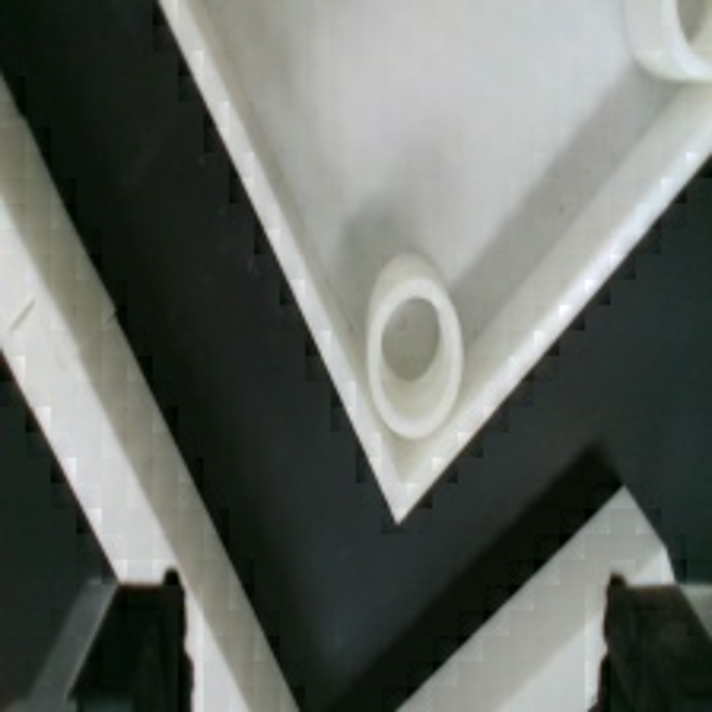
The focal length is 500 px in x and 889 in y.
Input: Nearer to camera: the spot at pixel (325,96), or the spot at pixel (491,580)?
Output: The spot at pixel (325,96).
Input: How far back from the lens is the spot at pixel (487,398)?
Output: Around 17.6 centimetres.
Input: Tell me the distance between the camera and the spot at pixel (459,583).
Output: Around 21.8 centimetres.
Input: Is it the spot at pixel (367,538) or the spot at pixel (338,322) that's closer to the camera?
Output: The spot at pixel (338,322).
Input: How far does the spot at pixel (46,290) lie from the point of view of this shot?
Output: Around 16.7 centimetres.
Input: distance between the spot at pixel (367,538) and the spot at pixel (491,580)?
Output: Around 5.5 centimetres.
